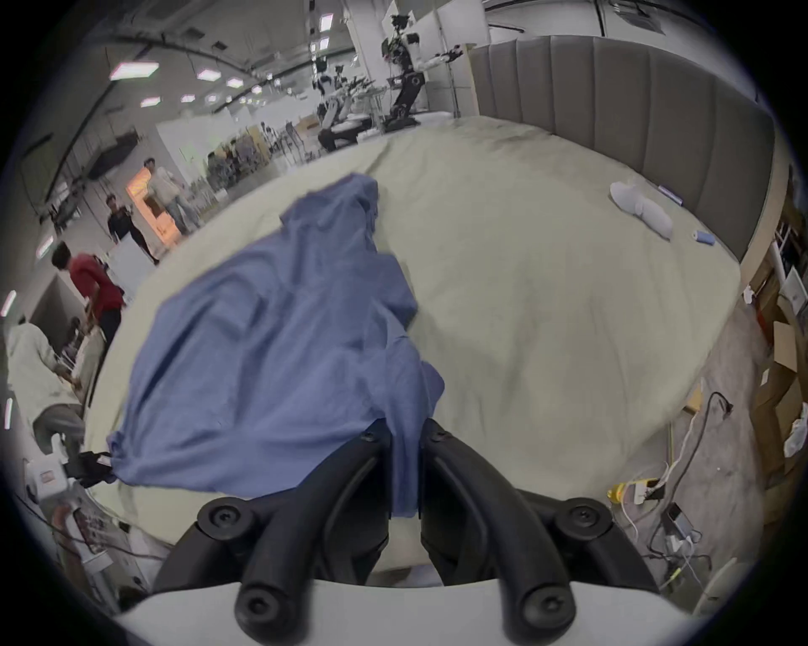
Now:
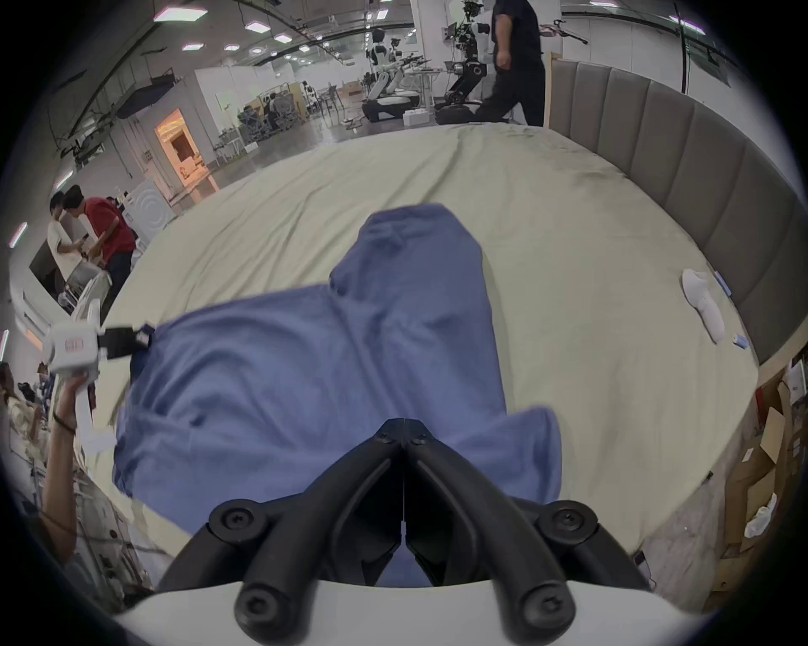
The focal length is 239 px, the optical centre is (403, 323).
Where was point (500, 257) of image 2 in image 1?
[405, 214]
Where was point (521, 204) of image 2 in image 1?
[432, 174]
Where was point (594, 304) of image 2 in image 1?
[497, 224]
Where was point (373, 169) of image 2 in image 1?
[314, 183]
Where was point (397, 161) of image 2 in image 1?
[334, 172]
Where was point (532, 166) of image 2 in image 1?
[451, 146]
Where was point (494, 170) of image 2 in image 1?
[414, 157]
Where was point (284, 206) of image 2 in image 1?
[243, 229]
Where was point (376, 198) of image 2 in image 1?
hidden
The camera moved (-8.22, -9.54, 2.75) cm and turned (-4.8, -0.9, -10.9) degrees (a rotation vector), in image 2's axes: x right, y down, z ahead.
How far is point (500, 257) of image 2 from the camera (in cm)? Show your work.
Same point in image 1: (405, 214)
Lens distortion: too large to triangulate
Estimated depth ≈ 27.6 cm
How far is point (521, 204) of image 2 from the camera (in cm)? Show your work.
Same point in image 1: (432, 174)
Lens distortion: too large to triangulate
Estimated depth ≈ 33.8 cm
